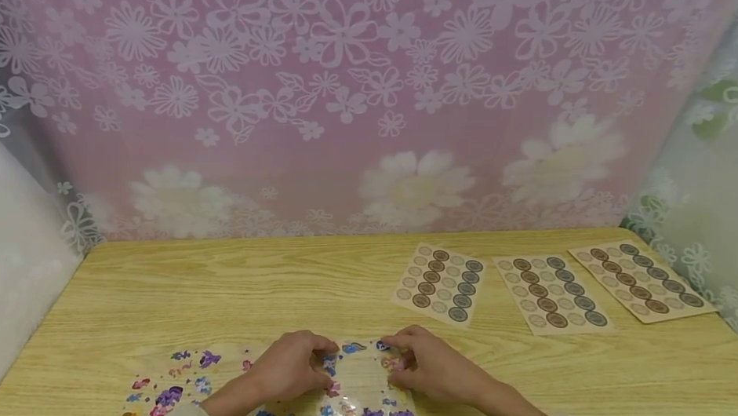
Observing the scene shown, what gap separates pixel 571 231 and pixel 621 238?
7.4cm

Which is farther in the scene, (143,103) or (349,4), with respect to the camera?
(143,103)

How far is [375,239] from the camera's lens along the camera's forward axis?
69.8 cm

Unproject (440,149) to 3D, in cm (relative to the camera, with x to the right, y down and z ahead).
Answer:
(10.2, -9.7, 57.8)

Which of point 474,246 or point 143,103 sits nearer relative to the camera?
point 143,103

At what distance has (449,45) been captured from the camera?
47.5 centimetres

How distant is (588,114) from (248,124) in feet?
1.563

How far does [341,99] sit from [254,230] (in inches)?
12.74

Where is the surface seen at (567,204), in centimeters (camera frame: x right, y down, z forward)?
(33.3, -0.8, 70.4)

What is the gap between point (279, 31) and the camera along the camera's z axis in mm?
431

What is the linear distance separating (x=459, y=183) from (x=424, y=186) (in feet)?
0.178

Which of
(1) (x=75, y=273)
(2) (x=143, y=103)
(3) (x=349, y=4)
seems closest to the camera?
(3) (x=349, y=4)

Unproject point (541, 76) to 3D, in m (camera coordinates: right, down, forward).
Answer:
(0.219, -0.190, 0.522)

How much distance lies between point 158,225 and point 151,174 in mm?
129

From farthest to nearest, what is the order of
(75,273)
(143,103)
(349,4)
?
(75,273), (143,103), (349,4)

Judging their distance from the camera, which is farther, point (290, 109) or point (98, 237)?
point (98, 237)

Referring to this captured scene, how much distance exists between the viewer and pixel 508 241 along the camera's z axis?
2.335ft

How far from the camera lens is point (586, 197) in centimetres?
69.9

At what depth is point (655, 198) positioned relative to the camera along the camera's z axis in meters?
0.722

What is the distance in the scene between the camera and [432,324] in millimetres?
566

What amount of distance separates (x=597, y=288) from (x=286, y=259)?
0.488 metres

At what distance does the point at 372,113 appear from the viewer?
518 millimetres

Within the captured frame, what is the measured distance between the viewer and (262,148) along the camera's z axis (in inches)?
21.18
